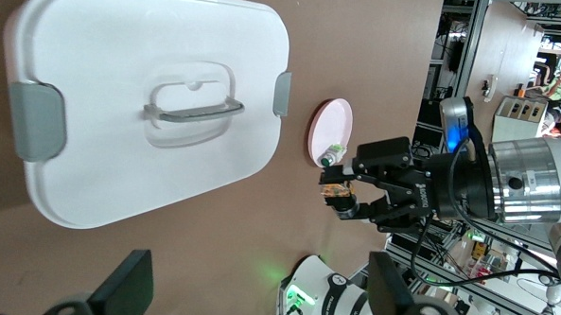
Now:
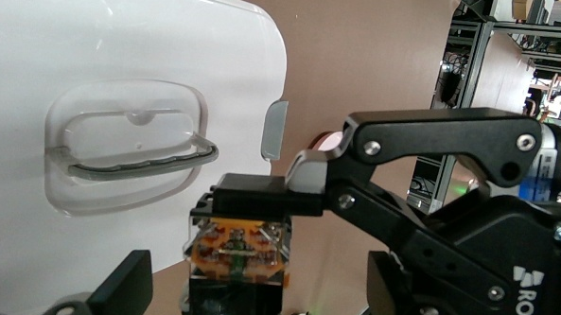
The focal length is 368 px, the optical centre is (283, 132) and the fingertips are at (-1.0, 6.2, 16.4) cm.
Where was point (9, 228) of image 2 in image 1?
[127, 154]
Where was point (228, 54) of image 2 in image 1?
[247, 41]
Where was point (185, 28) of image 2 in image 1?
[218, 26]
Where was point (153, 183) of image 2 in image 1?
[203, 129]
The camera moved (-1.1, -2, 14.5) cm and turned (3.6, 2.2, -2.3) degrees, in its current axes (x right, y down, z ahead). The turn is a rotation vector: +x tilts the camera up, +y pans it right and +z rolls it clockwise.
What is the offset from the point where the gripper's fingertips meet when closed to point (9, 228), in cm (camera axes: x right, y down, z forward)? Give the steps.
Match in image 1: (127, 154)
Lens distortion: small
Corrected for the turn = (127, 154) rotated by (-3.6, -2.2, 2.3) degrees = (108, 171)
Parallax in x = 108 − 9 = 99 px
Pixels from centre = 108 − 283 = -175 px
Depth = (focal length × move right − pixels from centre × move ahead) / parallax = (368 × (-1.1) − (-175) × 14.5) / 99 = (-404.8 − (-2537.5)) / 99 = 2132.7 / 99 = 21.5 cm
Right of the camera = (x − centre x) × depth / focal length = (9 − 283) × 21.5 / 368 = -16.0 cm
Down from the camera = (y − centre y) × depth / focal length = (228 − 132) × 21.5 / 368 = 5.6 cm
Offset = (right, down, depth) − fingertips = (-16.0, 5.6, 21.5) − (-1.0, 6.2, 16.4) = (-15.0, -0.6, 5.1) cm
Is that point where the fingertips would close? no
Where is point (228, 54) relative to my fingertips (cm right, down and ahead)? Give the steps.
Match in image 1: (247, 41)
Lens distortion: small
Corrected for the turn = (247, 41) rotated by (-3.6, -2.2, 2.3) degrees = (236, 63)
Parallax in y = 63 − 54 = 9 px, too small to triangulate
Depth by eye ≈ 30.9 cm
Right of the camera = (x − centre x) × depth / focal length = (228 − 283) × 30.9 / 368 = -4.6 cm
Down from the camera = (y − centre y) × depth / focal length = (54 − 132) × 30.9 / 368 = -6.5 cm
Offset = (right, down, depth) − fingertips = (-4.6, -6.5, 30.9) − (-1.0, 6.2, 16.4) = (-3.6, -12.7, 14.5) cm
Is that point where the fingertips would close? no
